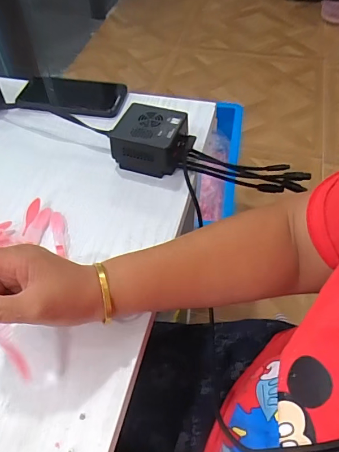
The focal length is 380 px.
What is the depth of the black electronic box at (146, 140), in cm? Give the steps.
Edges: (108, 138), (195, 138)
Real span ≈ 10.9 cm
Span in the image = 195 - 108 = 87 px
Distance = focal length · real span / span in the image = 380 · 10.9 / 87 = 47.6 cm
